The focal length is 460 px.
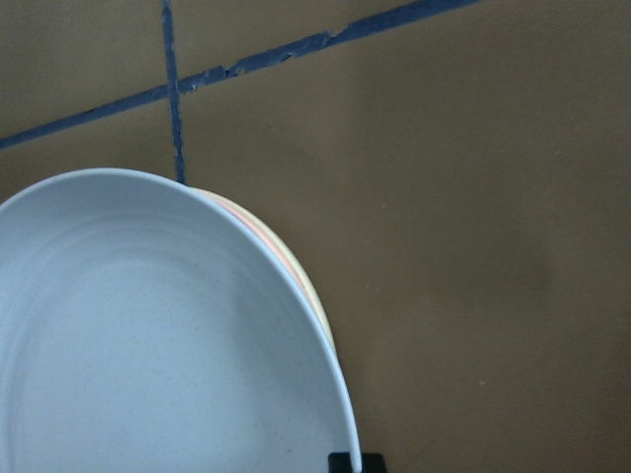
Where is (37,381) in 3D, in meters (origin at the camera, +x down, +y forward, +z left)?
(0.074, 0.229, 0.140)

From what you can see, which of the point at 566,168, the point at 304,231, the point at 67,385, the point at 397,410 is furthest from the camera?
the point at 304,231

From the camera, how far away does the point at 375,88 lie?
0.247m

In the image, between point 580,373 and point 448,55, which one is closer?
point 580,373

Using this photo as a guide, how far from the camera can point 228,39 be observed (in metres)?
0.295

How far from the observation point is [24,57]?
41.5cm

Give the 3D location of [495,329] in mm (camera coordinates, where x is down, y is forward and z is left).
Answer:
(46, 222, -87)

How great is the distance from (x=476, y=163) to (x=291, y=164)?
10.7 cm

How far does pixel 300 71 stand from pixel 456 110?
9.7 centimetres

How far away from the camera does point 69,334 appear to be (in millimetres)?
226

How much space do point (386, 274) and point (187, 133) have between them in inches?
6.75

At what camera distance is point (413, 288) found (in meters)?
0.241

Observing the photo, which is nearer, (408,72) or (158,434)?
(158,434)

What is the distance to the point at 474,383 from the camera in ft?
0.748

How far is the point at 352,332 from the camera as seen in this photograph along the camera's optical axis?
259 millimetres

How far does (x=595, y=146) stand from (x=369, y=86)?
0.374 ft

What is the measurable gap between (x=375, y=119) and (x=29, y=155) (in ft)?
1.113

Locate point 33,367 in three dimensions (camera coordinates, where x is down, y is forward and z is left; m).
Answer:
(0.067, 0.229, 0.143)

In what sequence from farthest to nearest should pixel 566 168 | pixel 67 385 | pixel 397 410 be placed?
pixel 397 410
pixel 67 385
pixel 566 168

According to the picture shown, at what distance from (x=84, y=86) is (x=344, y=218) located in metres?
0.260

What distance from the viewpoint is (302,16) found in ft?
0.877

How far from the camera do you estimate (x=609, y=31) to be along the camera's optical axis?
7.59 inches

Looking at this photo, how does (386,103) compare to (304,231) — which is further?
(304,231)
